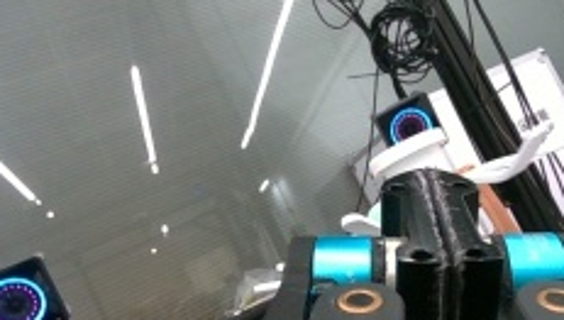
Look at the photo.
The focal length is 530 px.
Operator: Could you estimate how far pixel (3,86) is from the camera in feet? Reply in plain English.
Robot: 8.4 ft, roughly.
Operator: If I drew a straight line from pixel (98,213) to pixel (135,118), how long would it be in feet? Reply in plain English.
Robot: Roughly 1.5 ft.
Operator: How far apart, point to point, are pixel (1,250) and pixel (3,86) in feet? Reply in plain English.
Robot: 2.3 ft or so.
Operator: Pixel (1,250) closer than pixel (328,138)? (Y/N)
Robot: Y
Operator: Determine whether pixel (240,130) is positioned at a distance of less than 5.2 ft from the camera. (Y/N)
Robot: N
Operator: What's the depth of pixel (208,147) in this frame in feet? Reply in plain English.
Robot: Somewhere near 8.7 ft.
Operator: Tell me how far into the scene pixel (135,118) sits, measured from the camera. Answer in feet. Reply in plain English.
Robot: It's roughly 8.6 ft from the lens.
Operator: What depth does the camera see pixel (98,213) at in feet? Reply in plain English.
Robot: Somewhere near 8.2 ft.
